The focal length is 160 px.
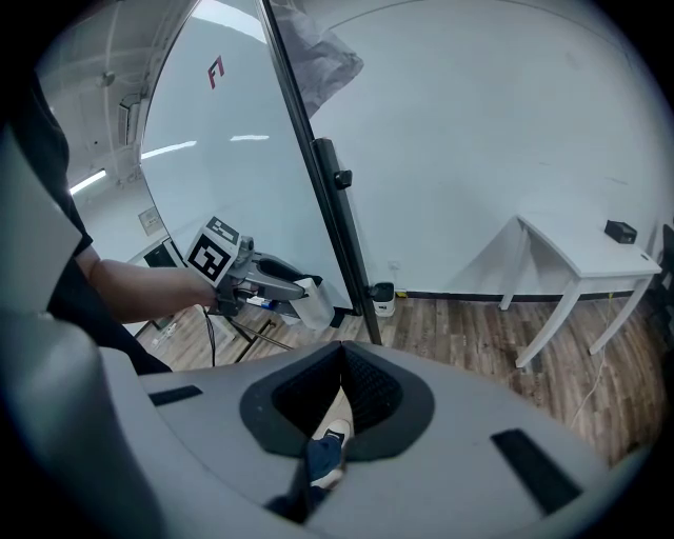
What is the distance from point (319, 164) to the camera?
0.18 m

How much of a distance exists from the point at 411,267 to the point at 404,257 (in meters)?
0.11

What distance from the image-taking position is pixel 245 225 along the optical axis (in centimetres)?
33.2

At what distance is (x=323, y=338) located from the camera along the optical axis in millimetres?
1295

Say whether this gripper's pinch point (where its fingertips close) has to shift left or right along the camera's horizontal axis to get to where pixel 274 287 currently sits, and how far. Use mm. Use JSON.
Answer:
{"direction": "left", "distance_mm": 95}

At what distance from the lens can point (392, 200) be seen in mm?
959

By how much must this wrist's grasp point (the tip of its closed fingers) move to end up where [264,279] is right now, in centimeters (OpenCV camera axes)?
(-11.1, -3.2, 13.1)

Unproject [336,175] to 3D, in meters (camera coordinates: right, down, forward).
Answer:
(-0.004, -0.119, 0.192)

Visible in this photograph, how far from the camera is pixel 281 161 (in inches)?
8.36

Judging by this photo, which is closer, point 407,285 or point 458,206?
point 458,206

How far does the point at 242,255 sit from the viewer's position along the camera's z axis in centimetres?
23.1

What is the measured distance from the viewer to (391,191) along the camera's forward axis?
929 millimetres

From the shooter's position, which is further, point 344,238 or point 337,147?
point 337,147

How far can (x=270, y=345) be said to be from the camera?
53.03 inches

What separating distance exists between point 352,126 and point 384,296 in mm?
1207

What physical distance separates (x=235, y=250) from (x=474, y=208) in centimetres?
116.7

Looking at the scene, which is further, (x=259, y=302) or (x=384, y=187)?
(x=384, y=187)

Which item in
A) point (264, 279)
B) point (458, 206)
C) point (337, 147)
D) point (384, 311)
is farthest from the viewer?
point (384, 311)

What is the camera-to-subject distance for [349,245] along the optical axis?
246mm

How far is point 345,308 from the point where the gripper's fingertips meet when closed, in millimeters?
250

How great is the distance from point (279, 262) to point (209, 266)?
12.8 cm

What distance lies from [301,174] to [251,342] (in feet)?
5.25

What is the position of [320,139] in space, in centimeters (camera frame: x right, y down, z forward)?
(-2.3, -15.8, 16.6)

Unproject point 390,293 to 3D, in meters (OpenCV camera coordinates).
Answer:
(0.408, 0.217, 1.233)

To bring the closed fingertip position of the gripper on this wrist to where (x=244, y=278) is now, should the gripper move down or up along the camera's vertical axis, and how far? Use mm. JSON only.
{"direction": "up", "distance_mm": 35}

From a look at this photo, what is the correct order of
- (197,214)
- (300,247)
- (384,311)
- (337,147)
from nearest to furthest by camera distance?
(300,247) < (197,214) < (337,147) < (384,311)

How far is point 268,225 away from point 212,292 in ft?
0.54
